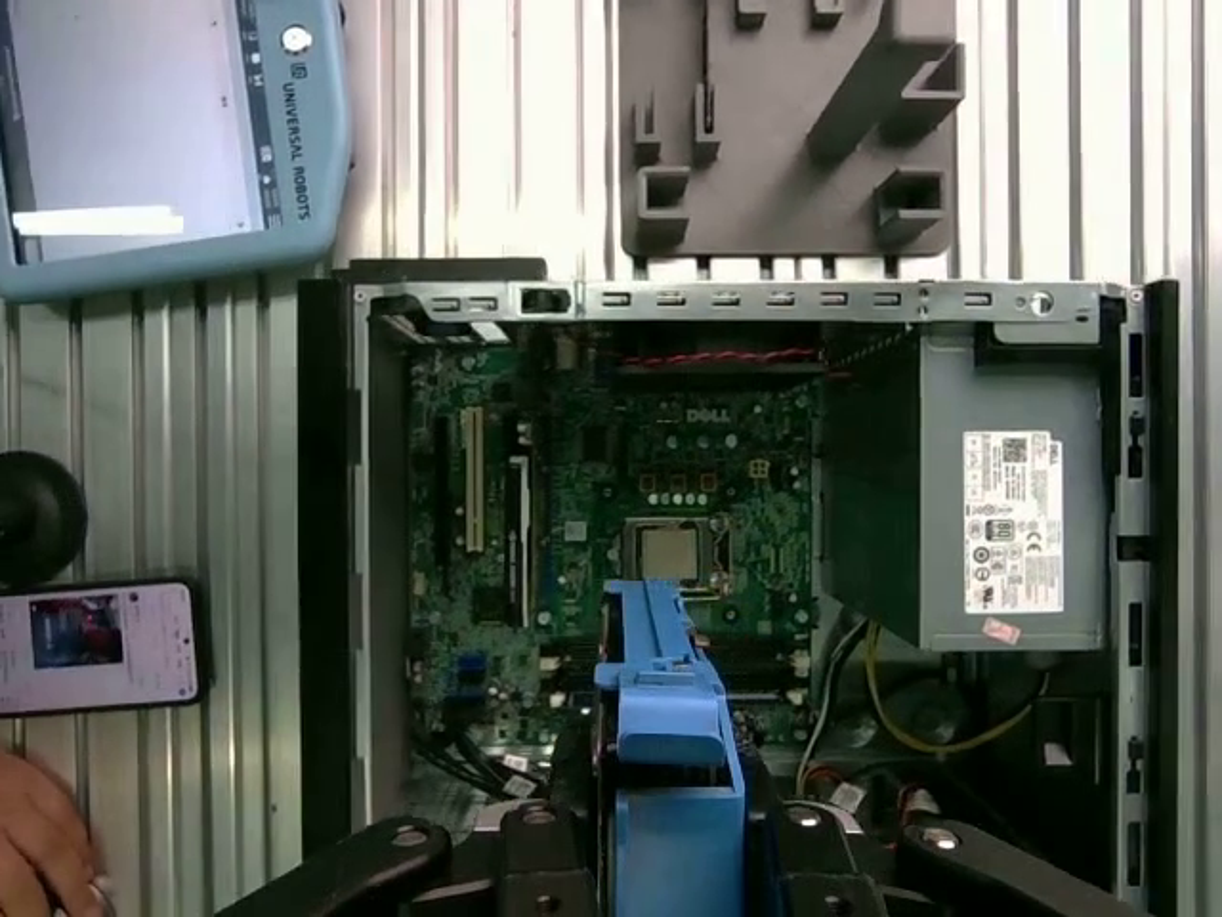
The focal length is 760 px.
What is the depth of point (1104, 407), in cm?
31.7
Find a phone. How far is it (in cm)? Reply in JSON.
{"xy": [104, 644], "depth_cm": 46.2}
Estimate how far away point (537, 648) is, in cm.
45.0
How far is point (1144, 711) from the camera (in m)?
0.311
